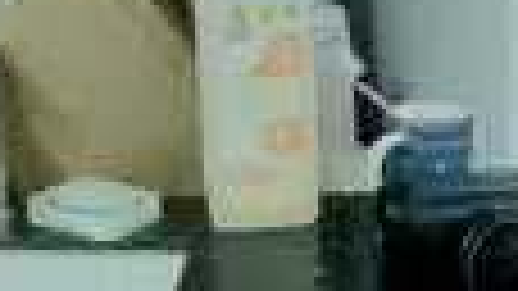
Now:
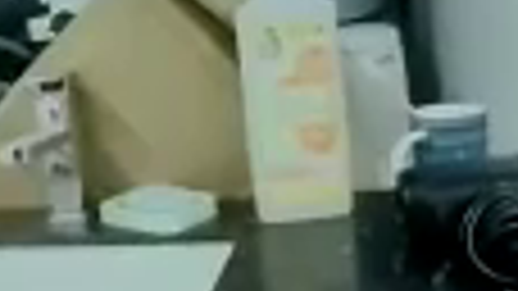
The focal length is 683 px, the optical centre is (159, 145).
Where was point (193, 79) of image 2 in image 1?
[140, 60]
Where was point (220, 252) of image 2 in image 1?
[172, 264]
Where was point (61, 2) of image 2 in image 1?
out of view
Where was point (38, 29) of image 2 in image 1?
out of view
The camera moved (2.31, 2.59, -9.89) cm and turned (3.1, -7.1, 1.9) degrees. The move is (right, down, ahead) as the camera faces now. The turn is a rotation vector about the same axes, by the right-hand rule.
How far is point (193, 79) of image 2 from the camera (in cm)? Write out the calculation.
Same point in image 1: (140, 60)
Lens distortion: small
With the camera's turn undone = (140, 60) rotated by (-3.1, 7.1, -1.9) degrees = (223, 96)
Shift in x = 223 − 193 = 30 px
Pixels from centre = 223 − 159 = 64 px
Depth = (focal length × move right − pixels from centre × move ahead) / shift = (683 × 2.31 − 64 × (-9.89)) / 30 = (1577.73 − (-632.96)) / 30 = 2210.69 / 30 = 73.7 cm
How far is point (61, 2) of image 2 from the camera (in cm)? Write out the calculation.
Same point in image 1: out of view, so can't triangulate
Depth by eye ≈ 179.7 cm
